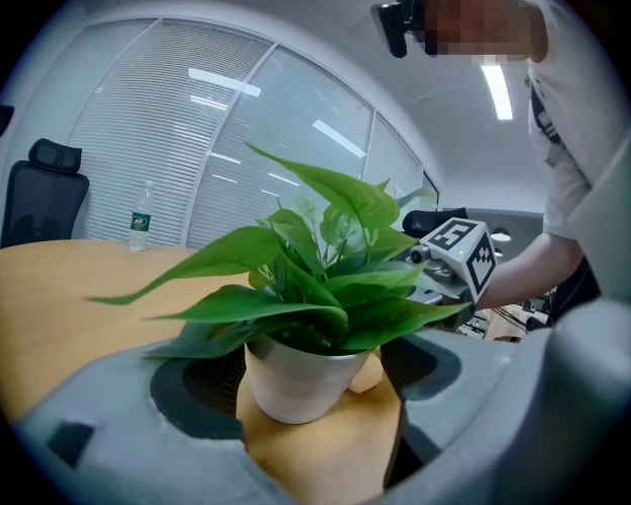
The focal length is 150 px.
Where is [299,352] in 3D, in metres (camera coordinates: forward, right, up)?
(0.075, -0.009, -0.055)

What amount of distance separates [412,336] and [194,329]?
11.7cm

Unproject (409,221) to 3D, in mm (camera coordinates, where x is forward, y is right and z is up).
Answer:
(770, 525, 174)

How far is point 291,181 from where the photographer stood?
92.2cm

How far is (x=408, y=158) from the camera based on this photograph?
1614mm

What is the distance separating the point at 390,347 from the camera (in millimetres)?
84

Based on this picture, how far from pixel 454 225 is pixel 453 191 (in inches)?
138.51

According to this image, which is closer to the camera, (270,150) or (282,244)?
(282,244)

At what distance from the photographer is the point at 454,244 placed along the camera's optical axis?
0.462ft

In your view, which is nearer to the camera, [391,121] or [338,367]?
[338,367]

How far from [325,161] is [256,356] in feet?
3.919

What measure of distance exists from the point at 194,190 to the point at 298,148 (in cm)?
68.9

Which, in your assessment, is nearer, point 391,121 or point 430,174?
point 391,121

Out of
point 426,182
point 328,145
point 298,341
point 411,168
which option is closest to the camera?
point 298,341

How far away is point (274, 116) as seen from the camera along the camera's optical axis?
0.777m

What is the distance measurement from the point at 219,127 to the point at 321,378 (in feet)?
3.628

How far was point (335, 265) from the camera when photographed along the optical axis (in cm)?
10.7

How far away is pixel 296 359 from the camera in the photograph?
3.03 inches

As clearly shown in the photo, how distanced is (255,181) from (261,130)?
337 millimetres

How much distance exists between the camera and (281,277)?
0.100 metres

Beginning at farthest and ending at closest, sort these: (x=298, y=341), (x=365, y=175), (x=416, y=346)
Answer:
1. (x=365, y=175)
2. (x=298, y=341)
3. (x=416, y=346)

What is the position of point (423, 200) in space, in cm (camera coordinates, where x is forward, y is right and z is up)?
(203.6, 169.1, 82.0)

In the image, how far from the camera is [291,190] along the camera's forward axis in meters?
0.934
